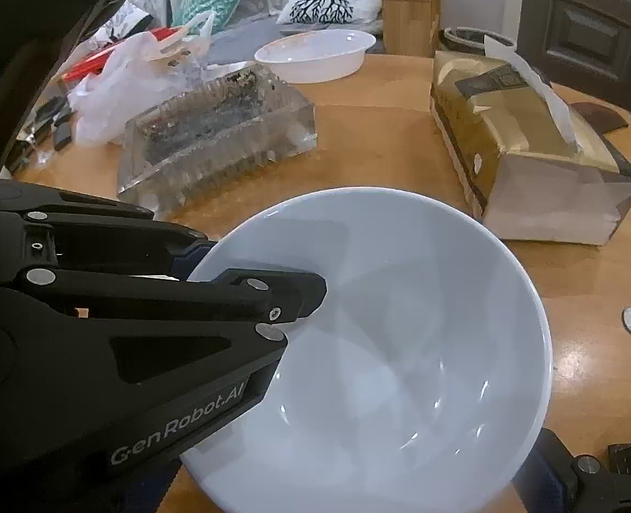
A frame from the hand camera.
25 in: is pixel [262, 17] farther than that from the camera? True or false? True.
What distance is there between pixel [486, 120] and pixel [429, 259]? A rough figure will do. 3 in.
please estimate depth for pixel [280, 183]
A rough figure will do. 9 in.
